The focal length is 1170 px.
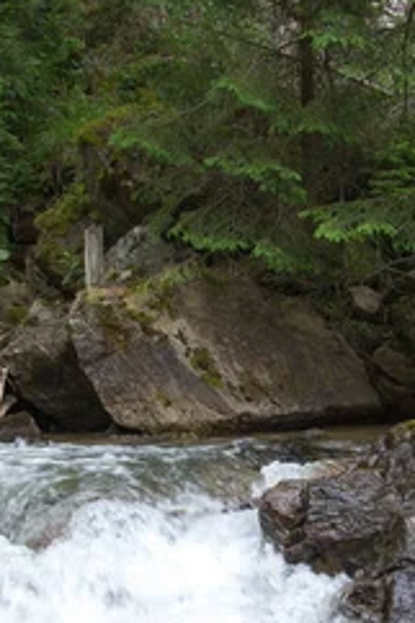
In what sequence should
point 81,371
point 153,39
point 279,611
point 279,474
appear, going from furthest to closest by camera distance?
point 153,39, point 81,371, point 279,474, point 279,611

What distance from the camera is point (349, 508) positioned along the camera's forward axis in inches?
338

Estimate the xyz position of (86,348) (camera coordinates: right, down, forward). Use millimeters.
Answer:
(-1274, 404, 12472)

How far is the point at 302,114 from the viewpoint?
40.9 ft

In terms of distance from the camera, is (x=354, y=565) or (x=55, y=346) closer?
(x=354, y=565)

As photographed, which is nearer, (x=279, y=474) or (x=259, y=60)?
(x=279, y=474)

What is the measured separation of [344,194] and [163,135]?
2061mm

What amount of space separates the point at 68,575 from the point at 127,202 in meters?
6.98

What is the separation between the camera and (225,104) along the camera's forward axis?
1295 centimetres

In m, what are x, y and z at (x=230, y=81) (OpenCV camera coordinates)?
(0.25, -2.31, 12.26)

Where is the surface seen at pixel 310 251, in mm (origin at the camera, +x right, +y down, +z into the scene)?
(1127, -650, 12888)

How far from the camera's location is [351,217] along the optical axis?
11929mm

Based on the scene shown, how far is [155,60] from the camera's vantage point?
47.1 ft

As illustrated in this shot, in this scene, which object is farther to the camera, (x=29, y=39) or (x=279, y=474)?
(x=29, y=39)

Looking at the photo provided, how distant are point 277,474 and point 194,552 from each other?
1.56 m

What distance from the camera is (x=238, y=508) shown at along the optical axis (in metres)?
9.23

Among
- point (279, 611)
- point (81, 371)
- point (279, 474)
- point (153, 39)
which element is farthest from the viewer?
point (153, 39)

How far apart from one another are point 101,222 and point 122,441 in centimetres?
379

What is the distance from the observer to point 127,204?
567 inches

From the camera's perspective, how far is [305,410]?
1246 cm

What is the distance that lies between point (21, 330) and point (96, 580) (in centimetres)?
543

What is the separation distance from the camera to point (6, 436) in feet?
39.8

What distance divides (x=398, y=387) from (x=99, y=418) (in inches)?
131
